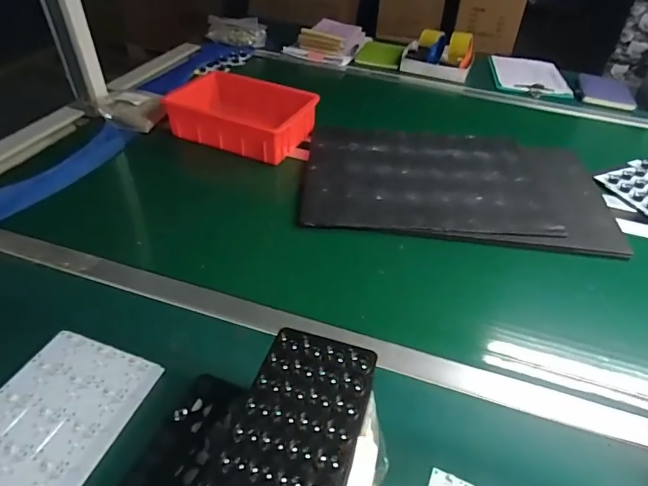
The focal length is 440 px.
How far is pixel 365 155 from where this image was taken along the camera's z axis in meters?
0.924

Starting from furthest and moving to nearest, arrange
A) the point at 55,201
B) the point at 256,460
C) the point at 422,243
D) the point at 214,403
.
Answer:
the point at 55,201, the point at 422,243, the point at 214,403, the point at 256,460

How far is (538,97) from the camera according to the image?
123.4 centimetres

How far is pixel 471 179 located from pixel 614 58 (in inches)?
73.52

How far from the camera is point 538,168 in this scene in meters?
0.936

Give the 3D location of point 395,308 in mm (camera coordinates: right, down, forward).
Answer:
(119, 109, 723)

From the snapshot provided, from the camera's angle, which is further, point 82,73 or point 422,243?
point 82,73

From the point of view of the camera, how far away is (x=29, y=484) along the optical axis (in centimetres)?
45.5

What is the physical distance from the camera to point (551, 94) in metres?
1.244

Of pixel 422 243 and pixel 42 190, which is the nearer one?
pixel 422 243

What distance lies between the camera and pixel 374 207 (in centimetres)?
81.9

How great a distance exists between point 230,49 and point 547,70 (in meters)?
1.001

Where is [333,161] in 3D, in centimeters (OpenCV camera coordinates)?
(2.1, -17.0, 91.4)

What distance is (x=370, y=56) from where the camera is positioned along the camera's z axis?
4.479 ft

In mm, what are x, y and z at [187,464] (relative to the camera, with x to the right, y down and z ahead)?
(-149, 243, 492)

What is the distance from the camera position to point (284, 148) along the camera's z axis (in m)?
0.930

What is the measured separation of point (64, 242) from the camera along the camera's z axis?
89.8 cm

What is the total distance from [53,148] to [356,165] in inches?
27.59

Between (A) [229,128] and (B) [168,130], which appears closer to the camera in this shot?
(A) [229,128]

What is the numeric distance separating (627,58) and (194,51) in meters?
2.056

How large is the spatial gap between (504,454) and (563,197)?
0.553 metres

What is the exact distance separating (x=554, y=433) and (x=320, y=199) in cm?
51.2

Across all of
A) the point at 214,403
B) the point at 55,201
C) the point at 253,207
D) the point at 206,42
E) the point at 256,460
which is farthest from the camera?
the point at 206,42
